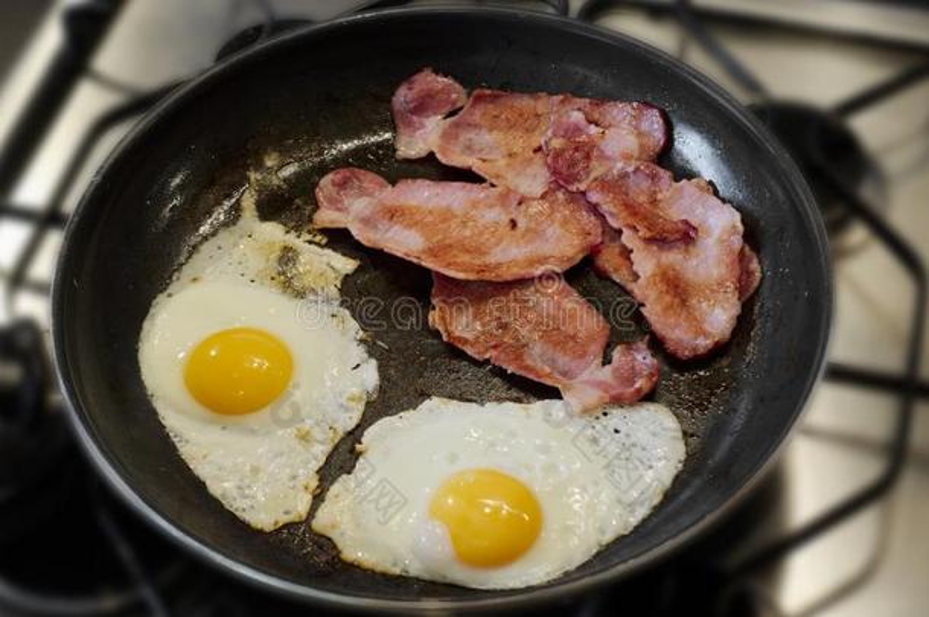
Q1. What would a ruler say the fried egg seen at (498, 489) is, lengthwise?
A1. 126 millimetres

Q2. Is the breadth of the runny yolk seen at (488, 517) smaller than 20 millimetres?
A2. No

Q3. How much does the cooked bacon seen at (460, 226) measure along its longest side?
A3. 107 millimetres

Q4. Between the cooked bacon seen at (460, 226) and the gas burner seen at (833, 151), how far is it?
A4. 228 millimetres

Q5. Next, the distance between the runny yolk seen at (488, 517) and the fried egg seen at (498, 489).
A5. 11 millimetres

